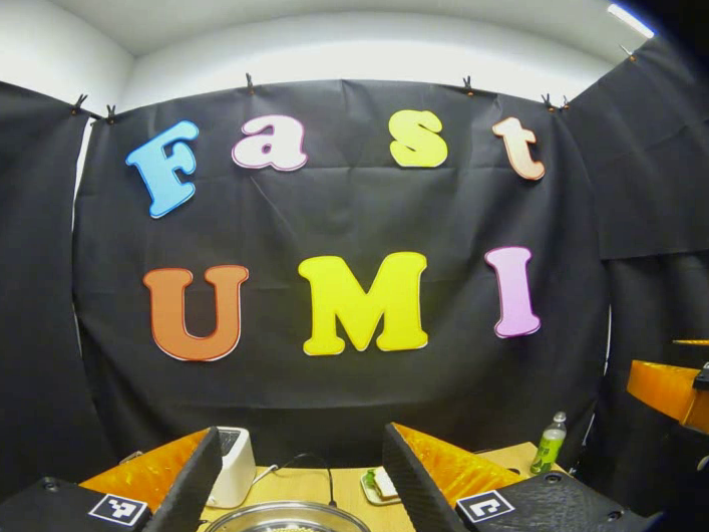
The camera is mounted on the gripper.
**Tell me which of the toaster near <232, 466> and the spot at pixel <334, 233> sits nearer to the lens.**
the toaster near <232, 466>

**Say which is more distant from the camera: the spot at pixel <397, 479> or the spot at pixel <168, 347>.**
the spot at pixel <168, 347>

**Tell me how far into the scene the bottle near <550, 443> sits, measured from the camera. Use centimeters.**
~51.6 cm

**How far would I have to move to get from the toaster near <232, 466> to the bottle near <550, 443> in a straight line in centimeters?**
~68.7 cm

